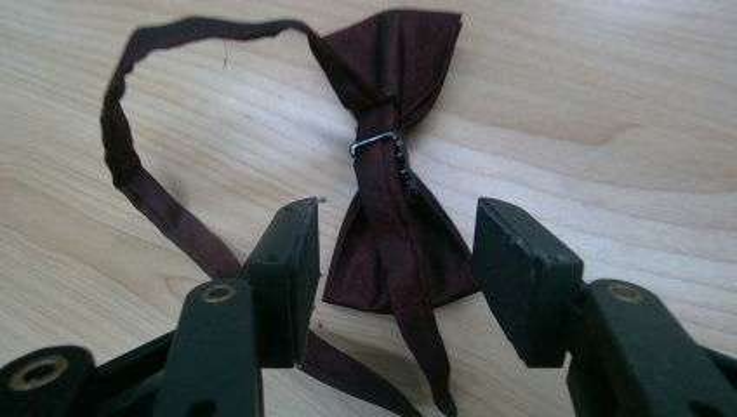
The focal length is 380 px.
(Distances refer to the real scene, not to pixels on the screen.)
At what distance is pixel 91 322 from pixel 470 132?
18.4 cm

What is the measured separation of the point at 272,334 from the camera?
0.074 metres

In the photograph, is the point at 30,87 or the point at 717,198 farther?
the point at 30,87

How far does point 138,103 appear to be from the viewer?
0.617 feet

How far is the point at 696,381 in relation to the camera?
0.049 meters

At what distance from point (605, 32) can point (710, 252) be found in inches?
3.67

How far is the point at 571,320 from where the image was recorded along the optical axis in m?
0.071

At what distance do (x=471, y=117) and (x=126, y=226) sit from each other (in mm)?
162

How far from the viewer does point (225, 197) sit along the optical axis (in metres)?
0.170

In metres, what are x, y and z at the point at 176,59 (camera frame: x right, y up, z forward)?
(-0.097, 0.075, 0.190)

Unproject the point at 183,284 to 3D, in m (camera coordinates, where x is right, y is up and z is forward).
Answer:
(-0.079, -0.033, 0.162)

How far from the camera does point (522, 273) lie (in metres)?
0.076

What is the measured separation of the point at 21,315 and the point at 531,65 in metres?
0.253

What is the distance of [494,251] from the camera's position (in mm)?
90

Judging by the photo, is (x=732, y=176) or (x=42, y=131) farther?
(x=42, y=131)

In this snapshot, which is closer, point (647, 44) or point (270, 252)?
point (270, 252)

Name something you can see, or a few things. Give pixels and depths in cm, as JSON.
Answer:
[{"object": "small metal clasp", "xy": [367, 141], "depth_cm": 12.1}]

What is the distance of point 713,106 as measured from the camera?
14.1cm
